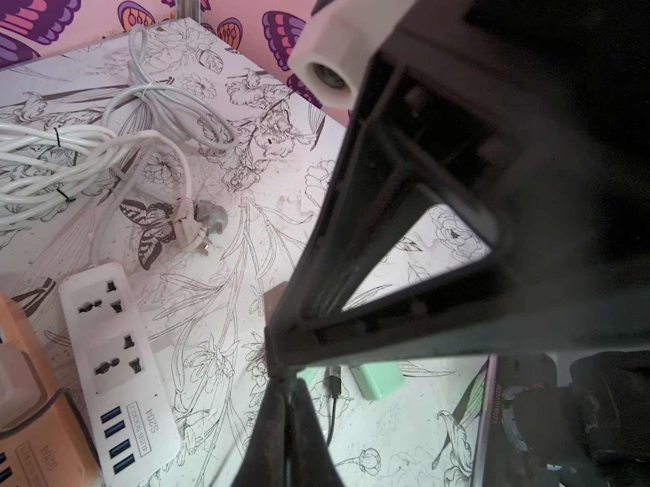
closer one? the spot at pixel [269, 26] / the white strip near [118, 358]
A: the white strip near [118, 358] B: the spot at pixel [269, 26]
A: the white strip near [118, 358]
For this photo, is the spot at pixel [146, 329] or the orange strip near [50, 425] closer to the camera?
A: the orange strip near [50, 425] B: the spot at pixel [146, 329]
A: the orange strip near [50, 425]
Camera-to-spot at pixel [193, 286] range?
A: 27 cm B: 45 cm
A: 27 cm
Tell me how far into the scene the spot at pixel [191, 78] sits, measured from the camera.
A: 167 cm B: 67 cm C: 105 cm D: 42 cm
D: 42 cm
